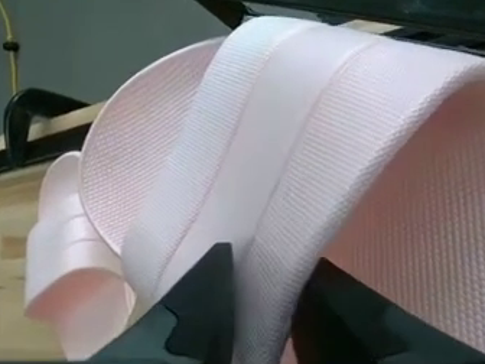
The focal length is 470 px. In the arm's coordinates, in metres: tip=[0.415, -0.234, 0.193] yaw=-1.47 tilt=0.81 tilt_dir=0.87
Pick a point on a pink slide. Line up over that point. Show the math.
Pink slide: pixel (308, 140)
Going straight down, the gripper lands at: (265, 263)
Offset right in the image ≈ 0.017 m
Offset up in the image ≈ 0.024 m
Image right, in the arm's axes = (cos(yaw), sin(yaw)) = (cos(-1.47), sin(-1.47)) = (0.101, -0.995)
Image up, in the arm's axes = (-sin(yaw), cos(yaw)) = (0.995, 0.101)
Move = offset right · image right + offset up · image up = 0.017 · (0.101, -0.995) + 0.024 · (0.995, 0.101) = (0.026, -0.014) m
Goal = tip + move = (0.415, -0.234) + (0.026, -0.014) = (0.441, -0.248) m
Length of the move = √(0.026² + (-0.014)²) = 0.030 m
Lined up before moving (within 0.02 m)? 0.030 ≥ 0.02, so no
